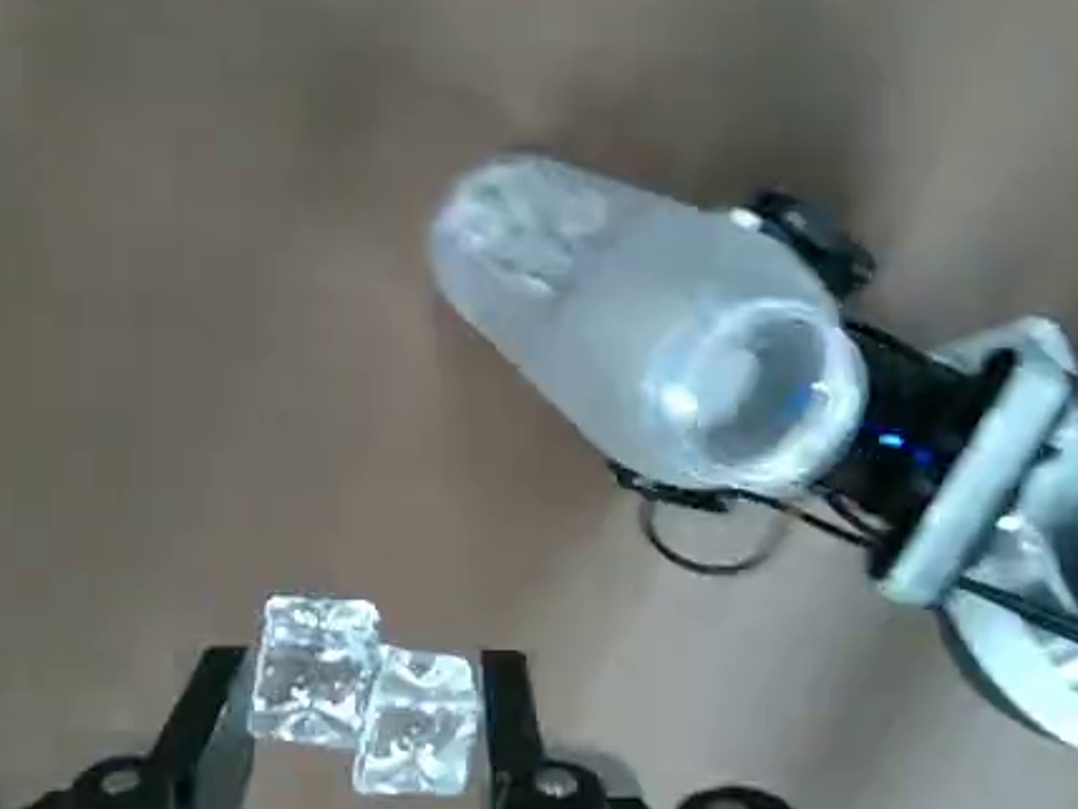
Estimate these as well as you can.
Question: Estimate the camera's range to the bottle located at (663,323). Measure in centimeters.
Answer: 30.1

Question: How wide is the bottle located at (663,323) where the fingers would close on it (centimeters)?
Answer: 8.9

